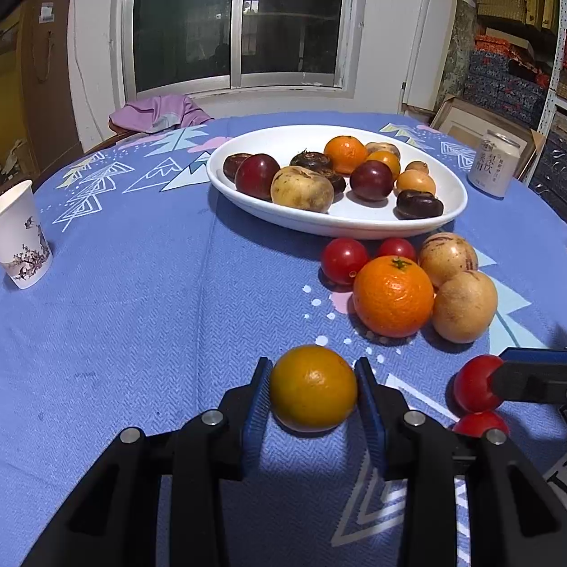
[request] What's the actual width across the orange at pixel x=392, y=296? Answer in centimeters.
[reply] About 4.3 centimeters.
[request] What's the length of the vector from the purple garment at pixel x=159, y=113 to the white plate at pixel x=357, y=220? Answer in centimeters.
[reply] About 102.2 centimeters.
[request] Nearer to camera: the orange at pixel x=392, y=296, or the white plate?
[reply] The orange.
